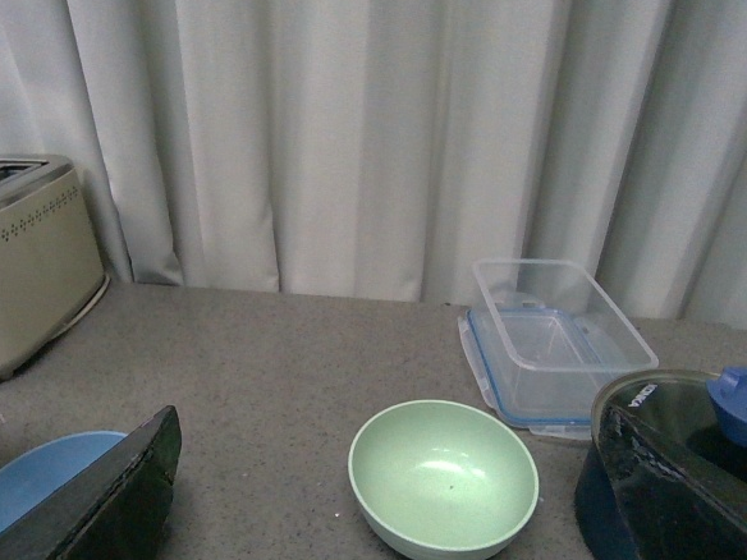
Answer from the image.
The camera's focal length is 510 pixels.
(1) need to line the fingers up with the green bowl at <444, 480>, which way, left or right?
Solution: Right, that's it.
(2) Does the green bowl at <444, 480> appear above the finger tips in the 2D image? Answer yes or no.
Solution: No.
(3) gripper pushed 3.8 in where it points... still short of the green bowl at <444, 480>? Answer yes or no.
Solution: Yes.
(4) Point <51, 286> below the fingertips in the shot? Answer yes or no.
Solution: No.
